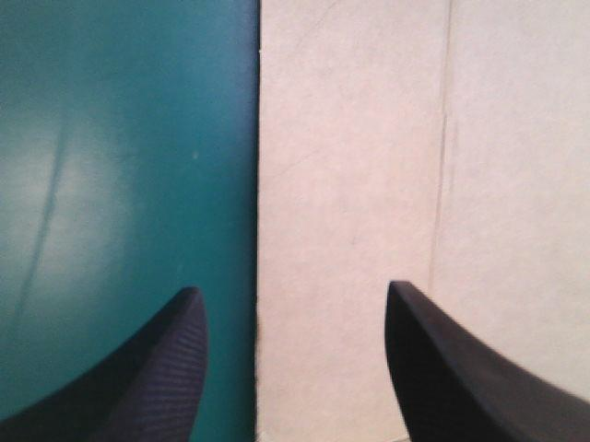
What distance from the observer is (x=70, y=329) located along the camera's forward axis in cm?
23.8

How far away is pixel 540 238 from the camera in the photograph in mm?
261

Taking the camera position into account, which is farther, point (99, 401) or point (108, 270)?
point (108, 270)

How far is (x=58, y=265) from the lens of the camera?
234 millimetres

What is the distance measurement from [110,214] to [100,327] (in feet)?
0.20

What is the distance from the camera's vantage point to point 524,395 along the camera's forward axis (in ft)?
0.23

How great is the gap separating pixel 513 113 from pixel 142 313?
0.740 ft

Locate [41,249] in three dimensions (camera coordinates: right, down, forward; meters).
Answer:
(-0.126, 0.026, 0.233)

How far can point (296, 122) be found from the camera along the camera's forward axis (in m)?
0.24

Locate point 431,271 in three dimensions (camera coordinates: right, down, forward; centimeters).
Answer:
(7.9, 4.1, 25.7)

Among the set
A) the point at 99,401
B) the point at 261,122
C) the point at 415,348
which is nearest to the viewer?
the point at 99,401

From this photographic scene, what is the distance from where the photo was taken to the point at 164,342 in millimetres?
88

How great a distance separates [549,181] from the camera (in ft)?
0.84

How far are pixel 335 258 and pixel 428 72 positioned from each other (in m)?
0.11

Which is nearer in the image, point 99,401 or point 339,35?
point 99,401

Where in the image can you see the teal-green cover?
(120, 137)

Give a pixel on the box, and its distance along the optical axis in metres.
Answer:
(369, 137), 0.244 metres

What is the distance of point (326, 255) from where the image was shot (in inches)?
9.80

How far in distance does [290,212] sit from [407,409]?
0.15m
